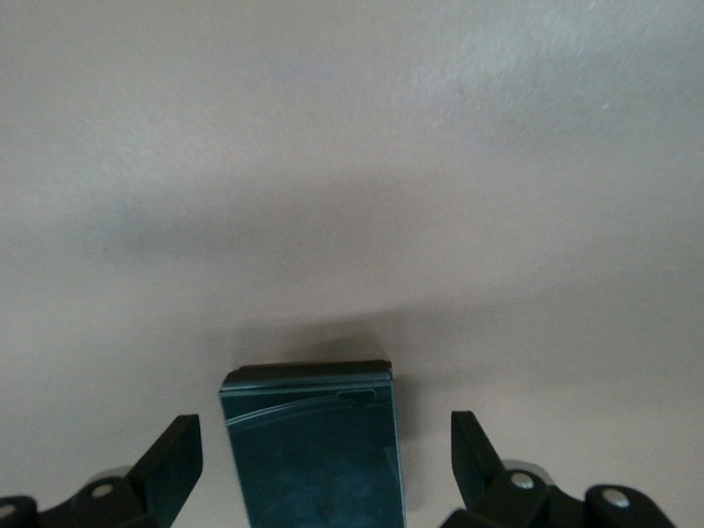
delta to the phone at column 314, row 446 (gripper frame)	left: 0.2 inches, down: 0.6 inches and forward: 0.3 inches
